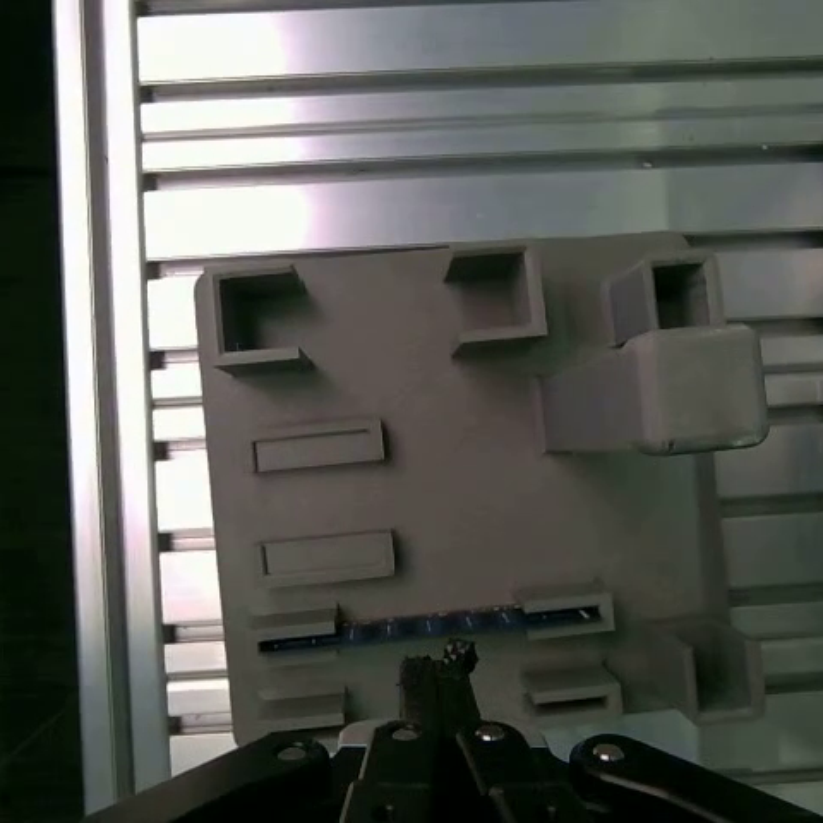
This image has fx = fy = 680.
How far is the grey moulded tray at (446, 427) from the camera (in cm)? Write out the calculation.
Real size ≈ 21.4 cm
Edge pixels: (215, 505), (711, 476)
Size in pixels = √((711 − 215)² + (505 − 476)²) = 497 px
Depth = focal length × real size ÷ size in pixels = 680 × 21.4 ÷ 497 = 29.3 cm
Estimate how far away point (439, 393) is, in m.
0.29
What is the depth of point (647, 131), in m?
0.30
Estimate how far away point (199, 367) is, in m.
0.29
